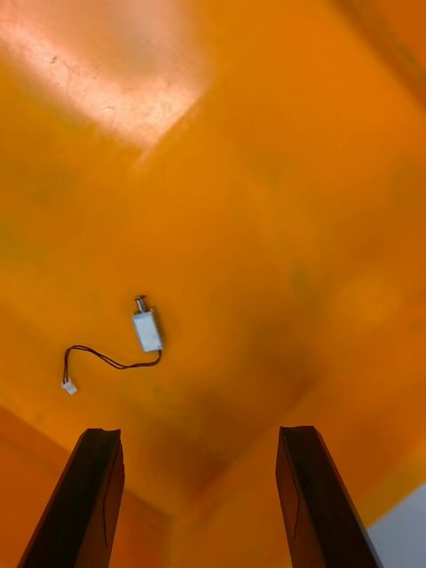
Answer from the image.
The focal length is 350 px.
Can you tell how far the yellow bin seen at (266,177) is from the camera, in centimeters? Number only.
17.1
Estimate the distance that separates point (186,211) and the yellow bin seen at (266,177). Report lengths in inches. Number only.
1.7
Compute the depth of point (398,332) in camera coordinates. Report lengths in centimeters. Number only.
18.0
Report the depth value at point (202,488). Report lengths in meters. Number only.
0.217
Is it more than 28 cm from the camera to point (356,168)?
No.
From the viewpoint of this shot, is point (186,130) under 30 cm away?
Yes.
